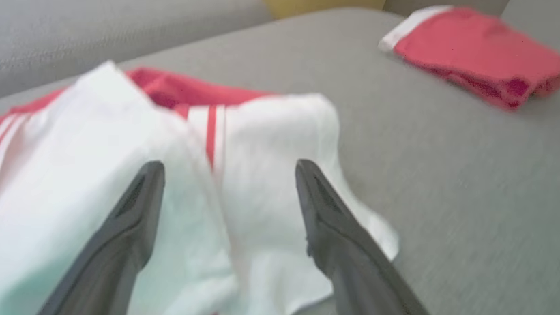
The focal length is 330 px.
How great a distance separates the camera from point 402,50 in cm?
37.9

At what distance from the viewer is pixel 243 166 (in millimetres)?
144

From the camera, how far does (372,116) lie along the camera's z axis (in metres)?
0.288

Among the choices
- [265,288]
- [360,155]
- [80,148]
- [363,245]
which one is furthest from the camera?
[360,155]

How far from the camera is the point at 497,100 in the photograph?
34.7 cm

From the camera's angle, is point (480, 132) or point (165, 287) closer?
point (165, 287)

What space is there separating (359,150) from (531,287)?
12.3 cm

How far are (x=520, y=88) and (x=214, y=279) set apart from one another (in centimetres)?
33.4

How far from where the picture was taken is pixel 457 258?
20.4 cm

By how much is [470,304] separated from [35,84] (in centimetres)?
47.1

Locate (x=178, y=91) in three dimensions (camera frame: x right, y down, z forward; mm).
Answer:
(-55, -36, 173)

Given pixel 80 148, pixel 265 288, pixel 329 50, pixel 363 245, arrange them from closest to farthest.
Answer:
1. pixel 363 245
2. pixel 80 148
3. pixel 265 288
4. pixel 329 50

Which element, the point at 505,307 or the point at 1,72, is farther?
the point at 1,72

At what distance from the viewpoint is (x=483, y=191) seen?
0.822ft

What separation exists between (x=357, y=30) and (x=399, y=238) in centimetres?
32.6

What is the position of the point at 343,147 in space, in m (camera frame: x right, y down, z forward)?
(0.045, -0.007, 0.250)

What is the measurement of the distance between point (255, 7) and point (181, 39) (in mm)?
183

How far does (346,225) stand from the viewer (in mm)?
82

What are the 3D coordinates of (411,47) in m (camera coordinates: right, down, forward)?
(0.143, -0.121, 0.383)

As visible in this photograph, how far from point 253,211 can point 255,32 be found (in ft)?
1.059

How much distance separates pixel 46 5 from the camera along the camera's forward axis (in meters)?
0.411

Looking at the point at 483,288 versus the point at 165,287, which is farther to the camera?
the point at 483,288

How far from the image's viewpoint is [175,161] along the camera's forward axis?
0.392 feet
